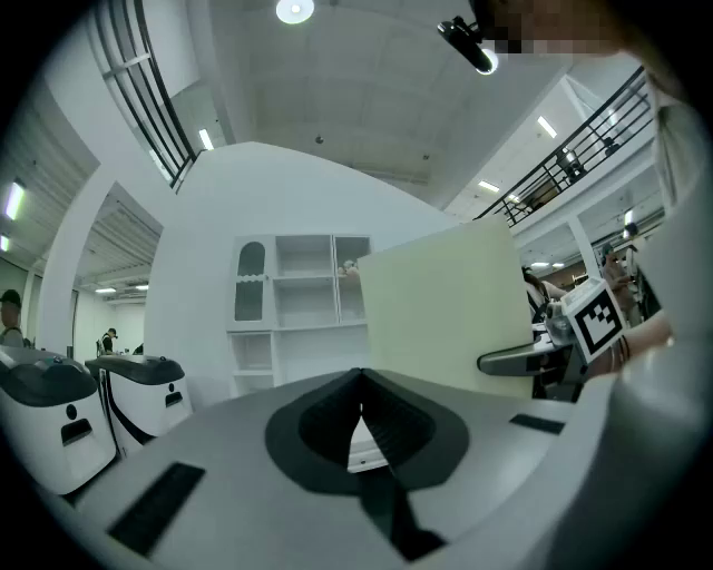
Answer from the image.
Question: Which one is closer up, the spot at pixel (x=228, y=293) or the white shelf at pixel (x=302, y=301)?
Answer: Between the spot at pixel (x=228, y=293) and the white shelf at pixel (x=302, y=301), the lens is nearest to the spot at pixel (x=228, y=293).

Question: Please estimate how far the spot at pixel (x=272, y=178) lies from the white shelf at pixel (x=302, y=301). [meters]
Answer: Measured in 3D, the distance from the spot at pixel (x=272, y=178) to the white shelf at pixel (x=302, y=301) is 1.35 m.

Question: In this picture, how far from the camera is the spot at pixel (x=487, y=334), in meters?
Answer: The spot at pixel (x=487, y=334) lies at roughly 0.18 m from the camera.

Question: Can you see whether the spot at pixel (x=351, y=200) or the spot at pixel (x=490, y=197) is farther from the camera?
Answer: Between the spot at pixel (x=490, y=197) and the spot at pixel (x=351, y=200), the one that lies farther from the camera is the spot at pixel (x=490, y=197).

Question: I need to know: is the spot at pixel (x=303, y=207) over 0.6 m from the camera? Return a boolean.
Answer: true

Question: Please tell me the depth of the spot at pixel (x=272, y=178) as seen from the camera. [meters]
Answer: The spot at pixel (x=272, y=178) has a depth from the camera of 1.47 m.

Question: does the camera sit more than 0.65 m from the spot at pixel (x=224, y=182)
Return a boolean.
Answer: true

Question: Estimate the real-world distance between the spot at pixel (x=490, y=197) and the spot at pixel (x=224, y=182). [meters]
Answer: The straight-line distance between the spot at pixel (x=490, y=197) and the spot at pixel (x=224, y=182) is 7.43 m.

